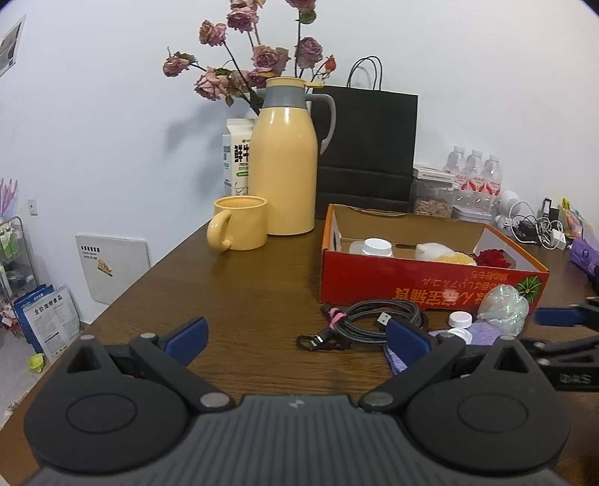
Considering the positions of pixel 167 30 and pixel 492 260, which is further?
pixel 167 30

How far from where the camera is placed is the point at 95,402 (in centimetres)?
4.7

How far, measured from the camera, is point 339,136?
0.612 meters

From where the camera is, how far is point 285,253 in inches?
18.52

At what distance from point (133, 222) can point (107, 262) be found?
0.250 m

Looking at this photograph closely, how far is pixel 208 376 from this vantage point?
219 mm

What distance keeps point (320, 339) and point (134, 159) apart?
873 millimetres

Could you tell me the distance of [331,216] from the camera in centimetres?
43.8

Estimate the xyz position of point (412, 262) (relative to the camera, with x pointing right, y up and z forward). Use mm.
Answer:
(126, -13, 290)

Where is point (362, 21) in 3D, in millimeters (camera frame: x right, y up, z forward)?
(180, 635, 568)

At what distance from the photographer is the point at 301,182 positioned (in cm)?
52.3

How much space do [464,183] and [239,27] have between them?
676 millimetres

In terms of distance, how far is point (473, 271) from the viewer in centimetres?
28.5

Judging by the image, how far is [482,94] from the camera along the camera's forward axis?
0.595m

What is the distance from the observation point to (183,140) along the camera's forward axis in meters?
0.755

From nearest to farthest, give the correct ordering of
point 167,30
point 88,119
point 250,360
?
point 250,360 < point 167,30 < point 88,119

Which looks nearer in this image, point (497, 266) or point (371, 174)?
point (497, 266)

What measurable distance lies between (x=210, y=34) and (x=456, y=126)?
2.248 ft

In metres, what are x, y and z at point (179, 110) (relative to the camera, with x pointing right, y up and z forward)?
(-0.359, 0.426, 0.719)

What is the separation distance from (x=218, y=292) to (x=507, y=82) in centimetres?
96.5

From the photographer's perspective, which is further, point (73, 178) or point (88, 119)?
point (73, 178)

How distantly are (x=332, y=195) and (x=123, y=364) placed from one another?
0.622 meters

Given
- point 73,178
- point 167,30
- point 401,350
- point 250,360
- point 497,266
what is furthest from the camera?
point 73,178
